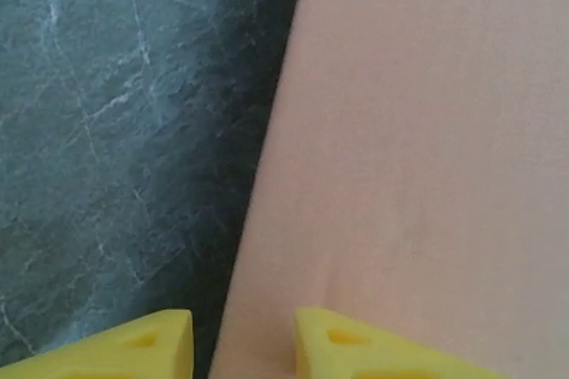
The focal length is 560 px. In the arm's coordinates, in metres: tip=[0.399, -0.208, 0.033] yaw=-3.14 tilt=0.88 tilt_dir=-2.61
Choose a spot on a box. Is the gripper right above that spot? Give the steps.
Box: pixel (472, 190)
Where the gripper would land: (237, 334)
Offset right in the picture ~ 0.033 m
Offset up in the picture ~ 0.023 m
Picture right, in the arm's axes = (cos(yaw), sin(yaw)) = (cos(-3.14), sin(-3.14)) = (-1.000, -0.002)
Picture up, in the arm's axes = (-sin(yaw), cos(yaw)) = (0.002, -1.000)
Move = offset right * picture right + offset up * picture up = 0.033 * (-1.000, -0.002) + 0.023 * (0.002, -1.000) = (-0.033, -0.023) m
New position = tip + move = (0.399, -0.208) + (-0.033, -0.023) = (0.366, -0.231) m
Distance to move = sqrt((-0.033)**2 + (-0.023)**2) = 0.040 m
Lined up (within 0.02 m)? 0.040 >= 0.02, so no
